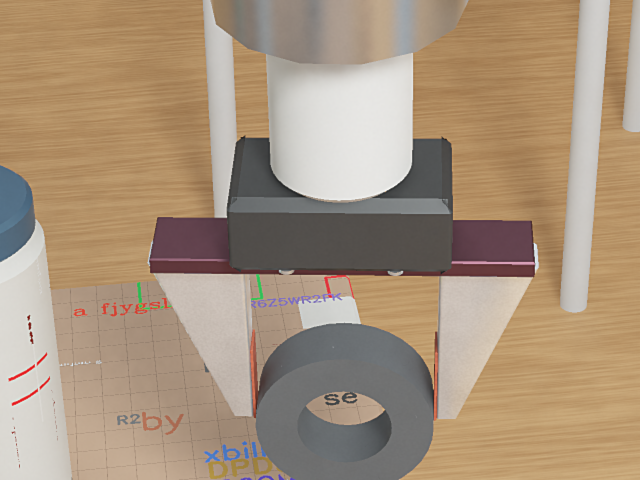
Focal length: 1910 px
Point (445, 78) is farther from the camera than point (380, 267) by 1.8 meters.
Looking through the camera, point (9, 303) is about 0.7 meters away.
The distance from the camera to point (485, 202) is 2.2 meters.
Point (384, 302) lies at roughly 2.0 meters from the camera.
